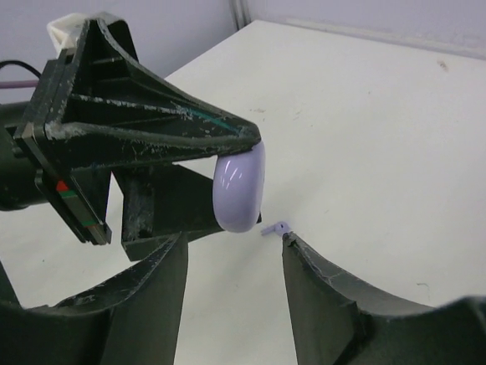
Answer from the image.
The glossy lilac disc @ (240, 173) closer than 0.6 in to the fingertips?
nope
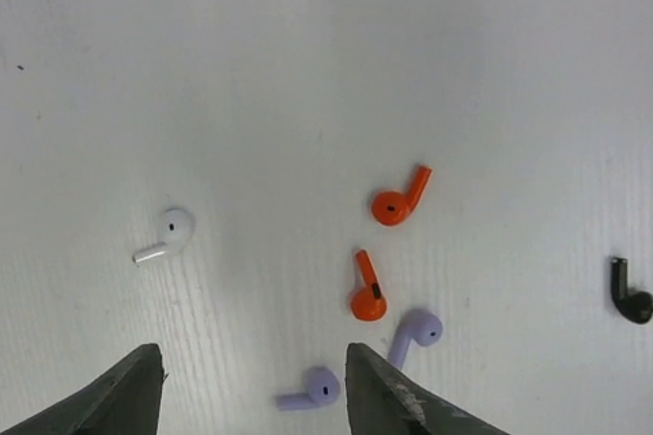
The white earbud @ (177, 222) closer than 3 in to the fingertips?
nope
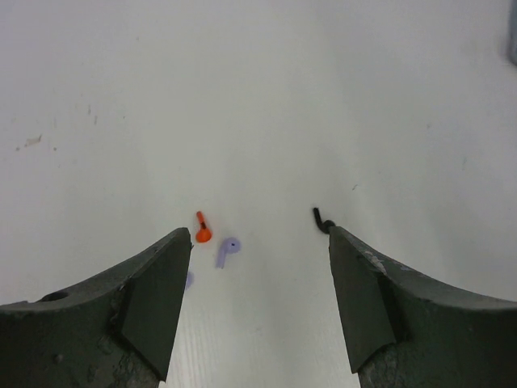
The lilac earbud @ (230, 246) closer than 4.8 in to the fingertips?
nope
